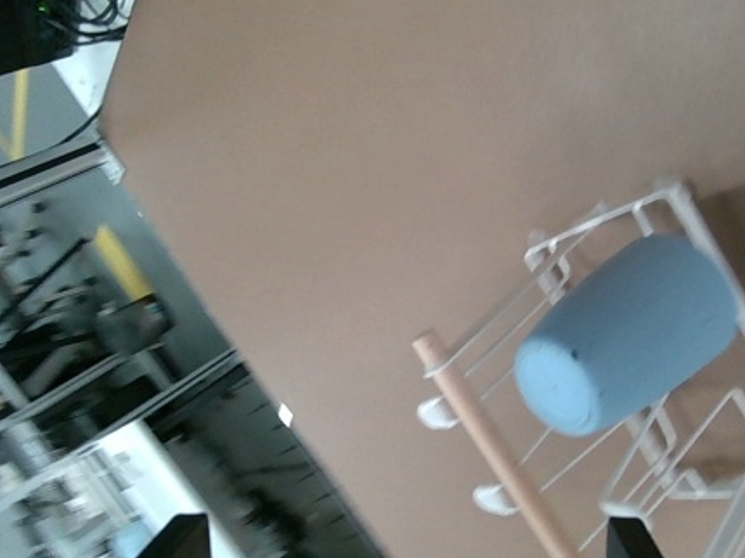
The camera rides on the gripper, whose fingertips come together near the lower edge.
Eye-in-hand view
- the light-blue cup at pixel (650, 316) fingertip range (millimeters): 193
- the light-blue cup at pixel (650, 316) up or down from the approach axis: up
